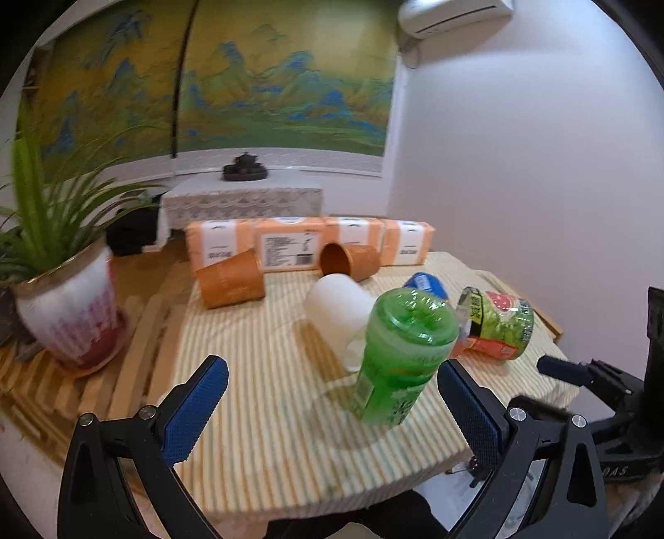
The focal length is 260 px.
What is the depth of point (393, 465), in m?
0.171
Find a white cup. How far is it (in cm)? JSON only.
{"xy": [338, 305], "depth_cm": 25.5}
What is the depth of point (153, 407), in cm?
6.4
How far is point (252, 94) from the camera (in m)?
1.245
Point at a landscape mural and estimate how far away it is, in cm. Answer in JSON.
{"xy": [270, 91], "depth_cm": 126.8}
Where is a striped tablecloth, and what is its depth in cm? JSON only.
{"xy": [257, 415], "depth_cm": 20.2}
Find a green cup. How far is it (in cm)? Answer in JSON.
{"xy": [401, 357], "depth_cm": 15.4}
